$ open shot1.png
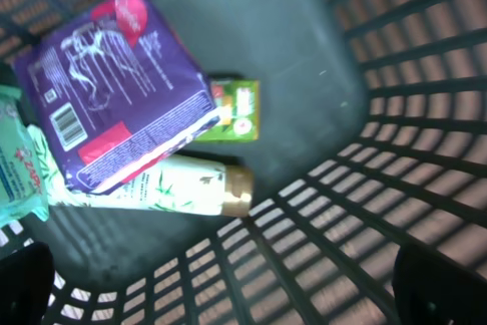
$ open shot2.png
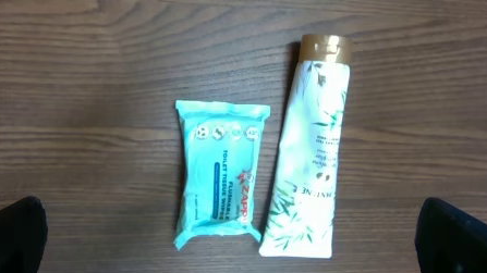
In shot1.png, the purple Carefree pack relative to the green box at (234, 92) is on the left.
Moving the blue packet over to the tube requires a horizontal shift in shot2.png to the right.
